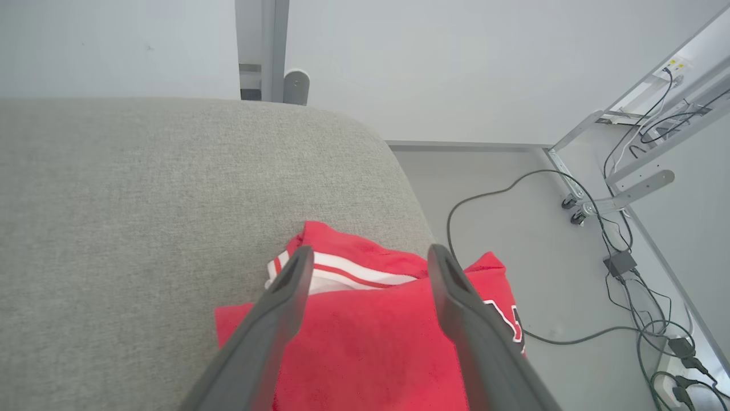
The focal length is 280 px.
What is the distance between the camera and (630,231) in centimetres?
81.2

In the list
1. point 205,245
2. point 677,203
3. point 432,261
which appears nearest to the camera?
point 432,261

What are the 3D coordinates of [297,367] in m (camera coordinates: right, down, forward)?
(-0.034, 0.082, 0.142)

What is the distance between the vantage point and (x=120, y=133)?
242 millimetres

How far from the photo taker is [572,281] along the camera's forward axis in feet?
2.276

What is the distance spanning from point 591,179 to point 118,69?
119.4 centimetres

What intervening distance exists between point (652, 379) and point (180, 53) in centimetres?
112.9

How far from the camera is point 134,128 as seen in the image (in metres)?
0.250

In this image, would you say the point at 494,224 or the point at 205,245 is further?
the point at 494,224

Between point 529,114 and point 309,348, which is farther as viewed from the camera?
point 529,114

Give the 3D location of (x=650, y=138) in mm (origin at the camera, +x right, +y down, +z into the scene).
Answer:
(1213, -284, 1141)

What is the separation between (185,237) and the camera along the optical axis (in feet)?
0.679

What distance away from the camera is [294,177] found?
10.72 inches

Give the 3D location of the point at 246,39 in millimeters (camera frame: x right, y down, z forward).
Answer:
(-173, -242, 401)

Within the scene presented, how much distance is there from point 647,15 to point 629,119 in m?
0.814

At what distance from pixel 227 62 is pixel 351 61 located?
0.221 metres

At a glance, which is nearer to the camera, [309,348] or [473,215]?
[309,348]

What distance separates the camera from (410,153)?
2.559 ft

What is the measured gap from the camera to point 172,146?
251 mm

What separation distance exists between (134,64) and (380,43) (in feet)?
1.246

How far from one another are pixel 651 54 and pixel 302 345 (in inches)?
35.43

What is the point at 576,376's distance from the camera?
0.573 m

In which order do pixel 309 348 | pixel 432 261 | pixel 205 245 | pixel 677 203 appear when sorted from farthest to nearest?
pixel 677 203 > pixel 205 245 > pixel 309 348 > pixel 432 261
